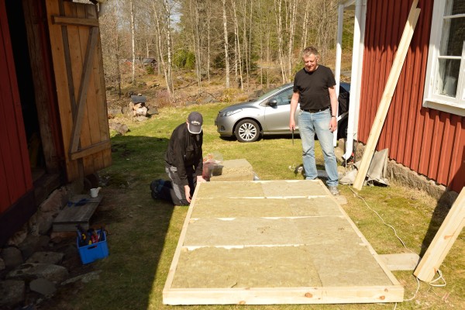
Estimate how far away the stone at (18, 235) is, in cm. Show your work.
Endpoints: (7, 245), (28, 231)
Physical size ≈ 28.6 cm
Size in the image = √((28 − 7)² + (245 − 231)²) = 25 px
Focal length ≈ 370 px
Depth = focal length × physical size ÷ size in the image = 370 × 28.6 ÷ 25 = 423.3 cm
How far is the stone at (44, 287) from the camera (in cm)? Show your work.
Endpoints: (30, 281), (55, 291)
Physical size ≈ 26.3 cm
Size in the image = √((55 − 30)² + (291 − 281)²) = 27 px
Depth = focal length × physical size ÷ size in the image = 370 × 26.3 ÷ 27 = 360.4 cm
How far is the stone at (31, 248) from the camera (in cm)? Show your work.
Endpoints: (41, 236), (22, 255)
Physical size ≈ 32.1 cm
Size in the image = √((41 − 22)² + (255 − 236)²) = 27 px
Depth = focal length × physical size ÷ size in the image = 370 × 32.1 ÷ 27 = 439.9 cm
